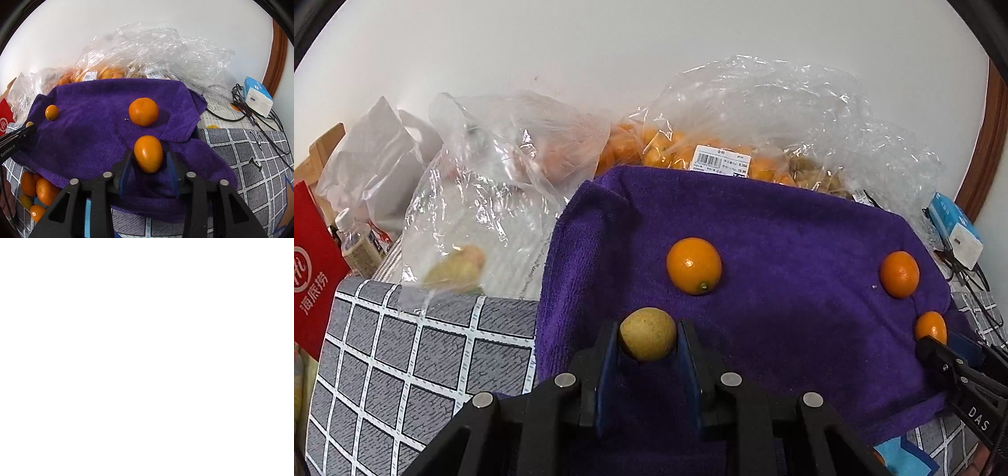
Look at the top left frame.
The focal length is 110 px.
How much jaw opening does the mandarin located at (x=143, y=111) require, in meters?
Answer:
0.042
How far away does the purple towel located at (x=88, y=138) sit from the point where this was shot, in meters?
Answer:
0.150
